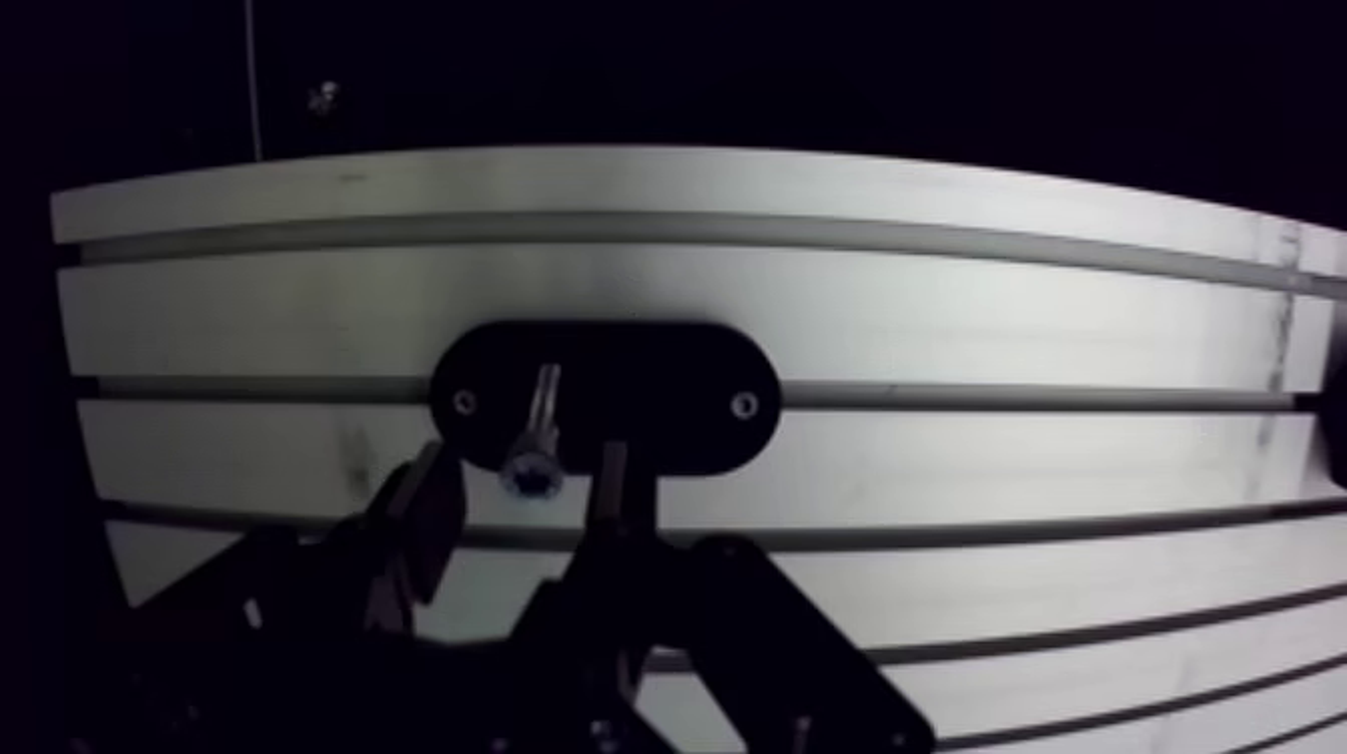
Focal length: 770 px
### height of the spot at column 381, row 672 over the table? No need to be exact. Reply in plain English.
The spot at column 381, row 672 is 149 mm above the table.

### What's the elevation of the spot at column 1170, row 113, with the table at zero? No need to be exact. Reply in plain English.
The spot at column 1170, row 113 is 0 mm above the table.

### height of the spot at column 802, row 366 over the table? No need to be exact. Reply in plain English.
The spot at column 802, row 366 is 0 mm above the table.

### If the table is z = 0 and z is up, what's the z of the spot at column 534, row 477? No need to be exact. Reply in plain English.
Relative to the table, the height of the spot at column 534, row 477 is 54 mm.

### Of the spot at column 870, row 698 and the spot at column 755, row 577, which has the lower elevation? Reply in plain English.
Of the spot at column 870, row 698 and the spot at column 755, row 577, the spot at column 755, row 577 is lower.

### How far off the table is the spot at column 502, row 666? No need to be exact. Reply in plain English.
Measured up from the table, the spot at column 502, row 666 is at 147 mm.

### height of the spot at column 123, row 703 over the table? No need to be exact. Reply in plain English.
The spot at column 123, row 703 is 153 mm above the table.

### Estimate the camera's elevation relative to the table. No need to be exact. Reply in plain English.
The camera is 225 mm above the table.

